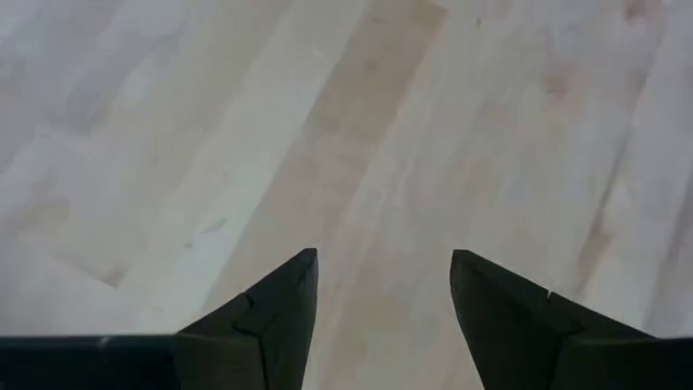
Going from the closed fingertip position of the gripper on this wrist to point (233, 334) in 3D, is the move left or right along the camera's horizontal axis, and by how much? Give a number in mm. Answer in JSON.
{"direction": "left", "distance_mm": 30}

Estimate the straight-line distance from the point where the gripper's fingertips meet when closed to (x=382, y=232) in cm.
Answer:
9.6

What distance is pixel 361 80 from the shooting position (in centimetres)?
22.0

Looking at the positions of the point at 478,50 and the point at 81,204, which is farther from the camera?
the point at 478,50

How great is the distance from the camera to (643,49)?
23.4 cm

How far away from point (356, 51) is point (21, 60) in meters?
0.205

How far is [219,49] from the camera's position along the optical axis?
0.219 meters

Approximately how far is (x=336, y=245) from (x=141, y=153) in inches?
5.01

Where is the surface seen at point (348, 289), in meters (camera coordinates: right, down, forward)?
(-0.001, 0.051, 0.198)

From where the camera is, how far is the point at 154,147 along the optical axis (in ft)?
0.678

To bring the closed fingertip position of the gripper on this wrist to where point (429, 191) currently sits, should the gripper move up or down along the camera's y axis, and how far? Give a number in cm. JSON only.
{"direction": "up", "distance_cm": 2.4}

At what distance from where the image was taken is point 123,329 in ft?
0.620

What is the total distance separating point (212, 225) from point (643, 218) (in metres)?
0.260

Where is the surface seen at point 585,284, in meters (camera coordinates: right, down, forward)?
(0.139, 0.050, 0.205)

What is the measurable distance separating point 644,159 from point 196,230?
0.916 feet

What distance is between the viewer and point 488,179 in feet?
0.701

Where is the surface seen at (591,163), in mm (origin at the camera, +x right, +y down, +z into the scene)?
(152, -23, 219)

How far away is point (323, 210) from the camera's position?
0.674 ft

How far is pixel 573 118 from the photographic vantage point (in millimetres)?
223

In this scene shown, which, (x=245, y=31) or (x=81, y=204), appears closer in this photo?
(x=81, y=204)

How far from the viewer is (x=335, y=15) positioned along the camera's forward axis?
22.7cm

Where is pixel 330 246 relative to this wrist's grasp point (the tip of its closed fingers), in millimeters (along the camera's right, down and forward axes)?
(-21, 8, 93)

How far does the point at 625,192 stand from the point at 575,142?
0.141ft

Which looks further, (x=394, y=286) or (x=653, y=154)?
(x=653, y=154)

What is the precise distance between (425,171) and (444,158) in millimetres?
15
